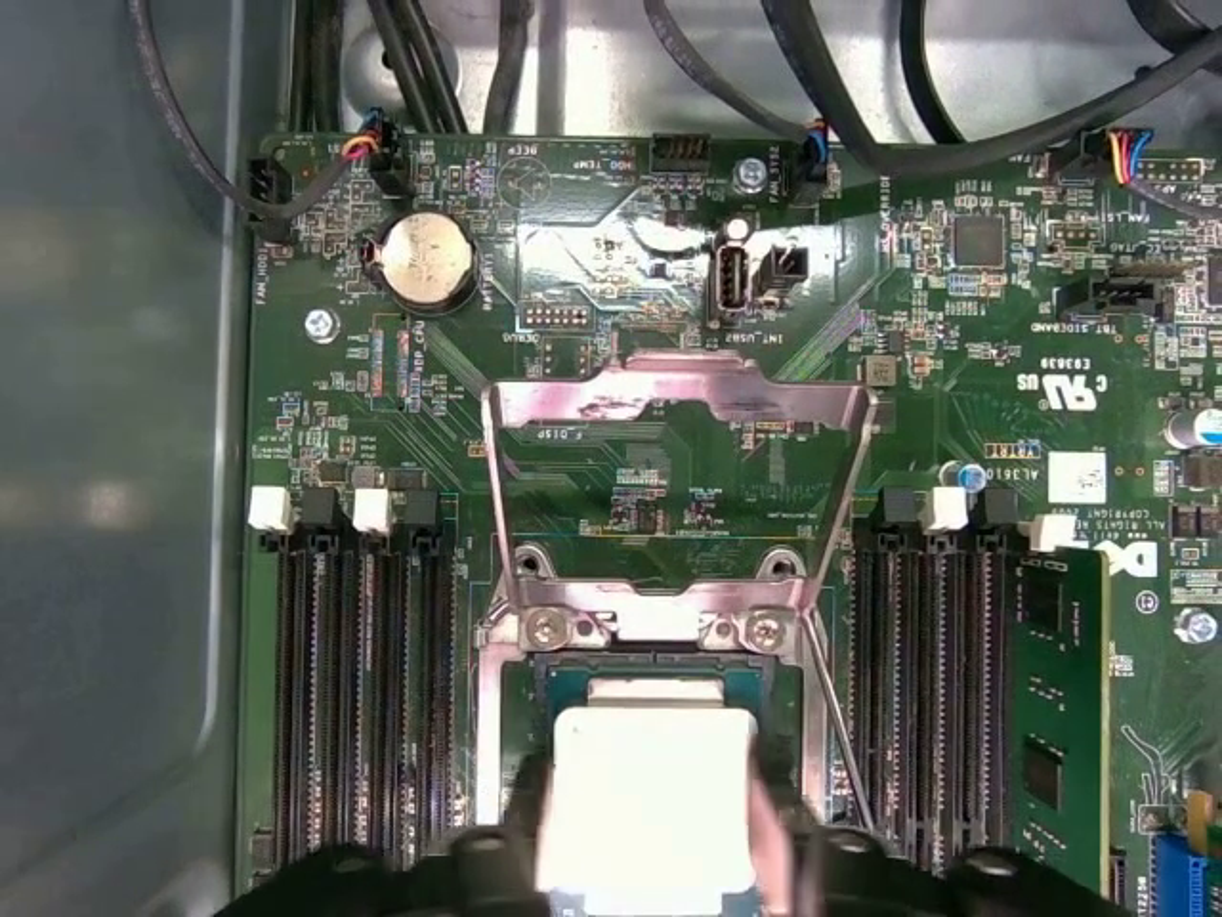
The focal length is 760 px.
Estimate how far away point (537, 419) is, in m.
0.17
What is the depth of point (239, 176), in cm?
16.3
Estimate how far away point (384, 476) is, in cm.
16.7
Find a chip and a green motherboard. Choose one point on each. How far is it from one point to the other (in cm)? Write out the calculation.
Chip: pixel (978, 234), depth ≈ 16.9 cm
Green motherboard: pixel (1024, 314), depth ≈ 17.0 cm
Difference in the image plane ≈ 2.1 cm
Depth difference = 17.0 - 16.9 = 0.1 cm
Total distance = sqrt(difference in the image plane^2 + depth difference^2) = sqrt(2.1^2 + 0.1^2) = 2.1 cm
